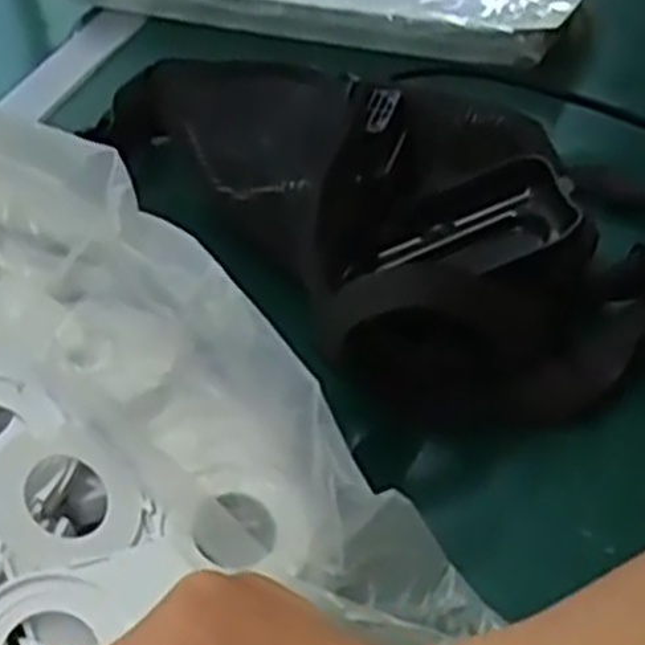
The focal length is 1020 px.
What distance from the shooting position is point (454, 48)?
2.278ft

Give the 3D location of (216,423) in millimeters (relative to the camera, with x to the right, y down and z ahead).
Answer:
(-37, 35, 359)

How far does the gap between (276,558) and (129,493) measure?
57 millimetres

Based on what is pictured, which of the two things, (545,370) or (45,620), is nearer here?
(45,620)

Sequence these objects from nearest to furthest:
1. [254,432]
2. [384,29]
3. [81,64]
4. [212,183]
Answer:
[254,432], [212,183], [384,29], [81,64]

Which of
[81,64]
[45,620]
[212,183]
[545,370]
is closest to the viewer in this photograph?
[45,620]

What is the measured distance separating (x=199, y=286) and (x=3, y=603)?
0.123 meters

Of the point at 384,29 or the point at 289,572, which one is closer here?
the point at 289,572

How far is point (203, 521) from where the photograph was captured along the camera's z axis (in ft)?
1.140

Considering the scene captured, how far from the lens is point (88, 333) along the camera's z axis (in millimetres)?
399

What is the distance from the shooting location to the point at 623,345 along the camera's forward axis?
1.420 ft

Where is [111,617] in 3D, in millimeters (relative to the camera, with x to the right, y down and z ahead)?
(-66, 92, 318)

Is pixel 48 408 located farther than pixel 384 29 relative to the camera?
No

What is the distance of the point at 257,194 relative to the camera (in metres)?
0.463

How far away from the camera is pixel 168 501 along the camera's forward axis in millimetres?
350

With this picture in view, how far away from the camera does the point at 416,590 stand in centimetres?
33.0

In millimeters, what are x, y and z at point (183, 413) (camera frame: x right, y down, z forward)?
(-50, 33, 364)

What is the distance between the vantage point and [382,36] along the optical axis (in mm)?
718

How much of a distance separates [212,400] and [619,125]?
33.7 centimetres

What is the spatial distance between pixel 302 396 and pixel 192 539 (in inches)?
2.49

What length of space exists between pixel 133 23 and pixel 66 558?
1.883 ft

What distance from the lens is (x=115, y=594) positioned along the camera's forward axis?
322 millimetres

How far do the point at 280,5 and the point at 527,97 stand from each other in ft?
0.743
